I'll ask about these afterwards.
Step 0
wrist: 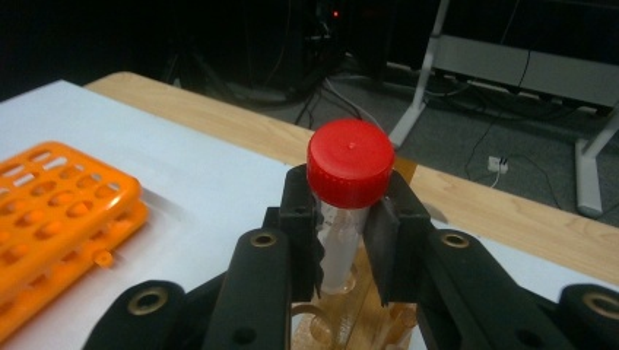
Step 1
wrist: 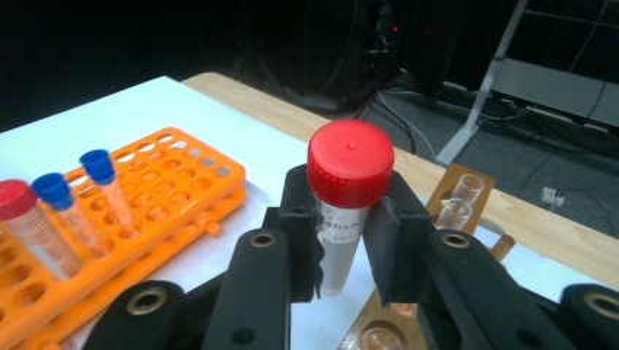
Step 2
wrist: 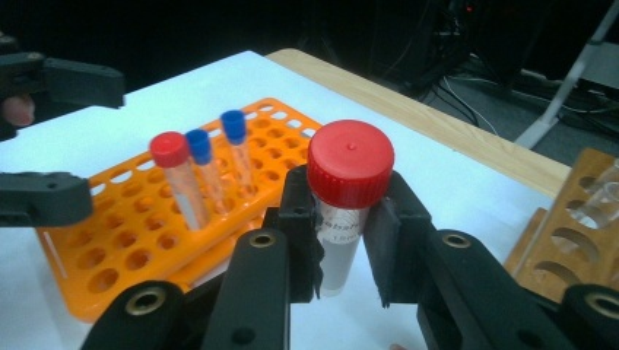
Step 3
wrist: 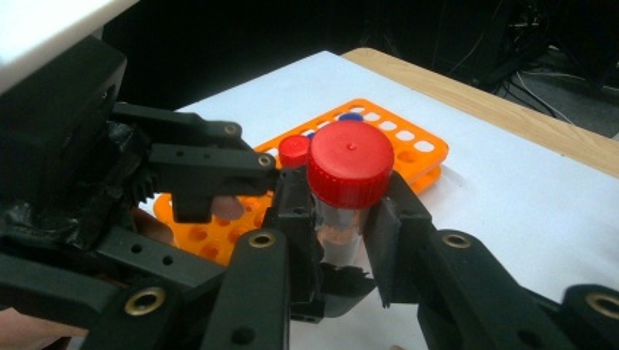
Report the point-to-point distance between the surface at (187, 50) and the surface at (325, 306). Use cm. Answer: I get 99.3 cm.
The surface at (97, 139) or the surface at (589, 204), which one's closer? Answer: the surface at (97, 139)
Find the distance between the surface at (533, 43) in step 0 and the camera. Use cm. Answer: It's 148.3 cm away.
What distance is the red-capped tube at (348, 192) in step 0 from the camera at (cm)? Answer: The red-capped tube at (348, 192) in step 0 sits about 7.3 cm away.
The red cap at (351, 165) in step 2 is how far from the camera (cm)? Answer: The red cap at (351, 165) in step 2 sits about 7.6 cm away.
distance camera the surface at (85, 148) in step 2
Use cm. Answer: It's roughly 37.1 cm from the lens.
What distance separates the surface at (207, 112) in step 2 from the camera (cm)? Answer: Maybe 42.7 cm.
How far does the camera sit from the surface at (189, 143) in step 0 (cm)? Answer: Close to 37.1 cm.
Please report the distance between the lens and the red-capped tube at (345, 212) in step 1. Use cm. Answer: 8.4 cm, roughly.
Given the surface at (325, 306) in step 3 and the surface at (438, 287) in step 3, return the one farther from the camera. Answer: The surface at (325, 306) in step 3.
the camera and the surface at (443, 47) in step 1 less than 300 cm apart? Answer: Yep.
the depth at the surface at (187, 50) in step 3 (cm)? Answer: Its depth is about 93.7 cm.
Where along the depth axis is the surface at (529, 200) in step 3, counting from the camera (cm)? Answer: The camera is 29.4 cm from the surface at (529, 200) in step 3.
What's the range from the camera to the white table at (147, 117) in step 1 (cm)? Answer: Maybe 45.4 cm.
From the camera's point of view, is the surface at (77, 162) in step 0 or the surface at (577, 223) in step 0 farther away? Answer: The surface at (577, 223) in step 0 is farther.
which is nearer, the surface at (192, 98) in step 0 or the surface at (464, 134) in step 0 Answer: The closer one is the surface at (192, 98) in step 0.
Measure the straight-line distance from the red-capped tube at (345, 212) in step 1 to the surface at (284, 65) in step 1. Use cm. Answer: 157.8 cm
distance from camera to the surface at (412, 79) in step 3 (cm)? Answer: Approximately 51.4 cm.
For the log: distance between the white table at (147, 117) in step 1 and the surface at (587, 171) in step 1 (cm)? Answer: Estimated: 179.8 cm.
